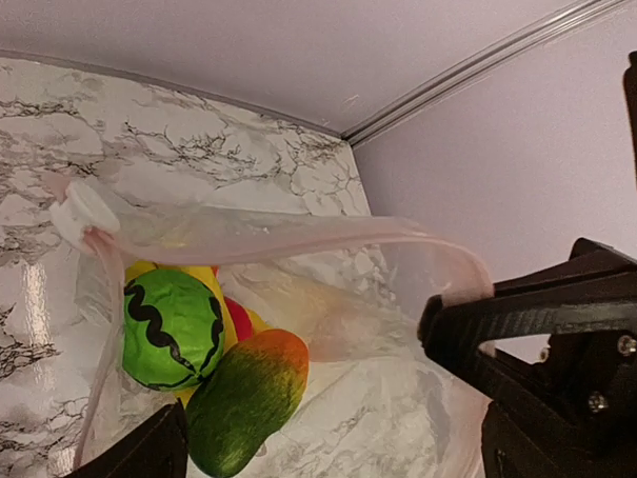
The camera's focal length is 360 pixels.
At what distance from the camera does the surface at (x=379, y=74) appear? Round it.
Depth: 57 cm.
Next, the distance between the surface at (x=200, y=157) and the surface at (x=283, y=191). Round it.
Estimated: 14 cm.
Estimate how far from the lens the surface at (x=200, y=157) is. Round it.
Looks like 43 cm.
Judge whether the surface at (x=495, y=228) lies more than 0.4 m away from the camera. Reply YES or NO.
YES
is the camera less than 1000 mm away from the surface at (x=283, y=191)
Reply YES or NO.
YES
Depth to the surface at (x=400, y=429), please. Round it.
It's roughly 53 cm from the lens.
